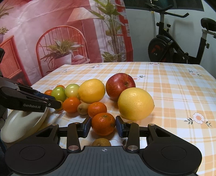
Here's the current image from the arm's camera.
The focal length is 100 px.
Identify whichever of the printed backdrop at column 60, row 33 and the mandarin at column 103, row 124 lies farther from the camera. The printed backdrop.
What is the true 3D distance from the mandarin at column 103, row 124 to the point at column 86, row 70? Looks like 37 centimetres.
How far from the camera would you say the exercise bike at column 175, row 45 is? Maybe 82 centimetres.
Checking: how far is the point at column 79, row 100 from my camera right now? Depth: 22 centimetres.
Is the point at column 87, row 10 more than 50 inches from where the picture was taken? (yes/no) No.
